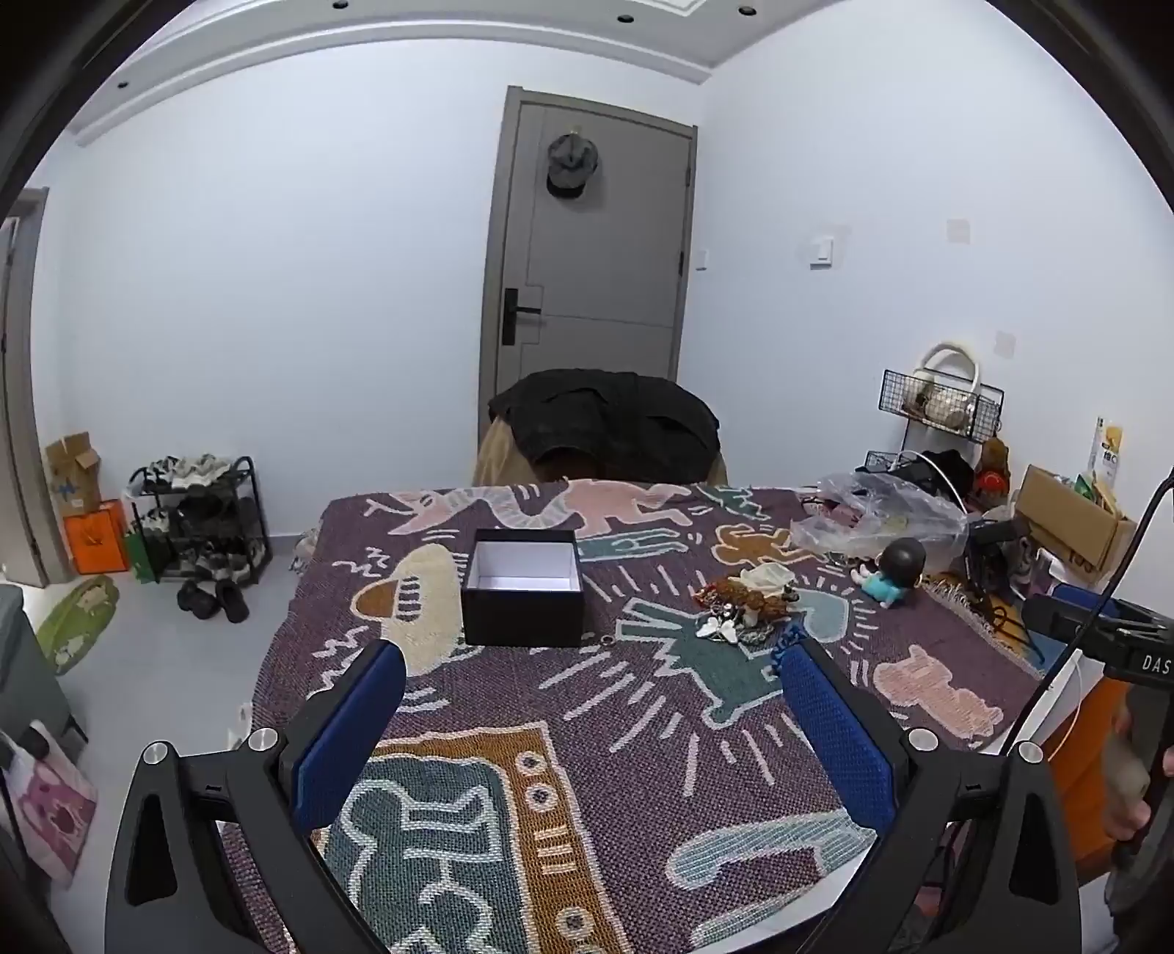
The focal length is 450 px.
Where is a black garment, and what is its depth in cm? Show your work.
Position in the image: (642, 428)
Edge pixels: (489, 411), (717, 436)
Span in the image = √((717 − 489)² + (436 − 411)²) = 229 px
Actual span ≈ 48.6 cm
Depth = focal length × actual span ÷ span in the image = 450 × 48.6 ÷ 229 = 95.5 cm
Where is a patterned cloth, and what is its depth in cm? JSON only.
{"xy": [637, 793], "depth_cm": 25.3}
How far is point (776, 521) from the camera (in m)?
0.69
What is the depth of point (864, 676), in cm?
35.5
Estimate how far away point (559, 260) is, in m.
1.64
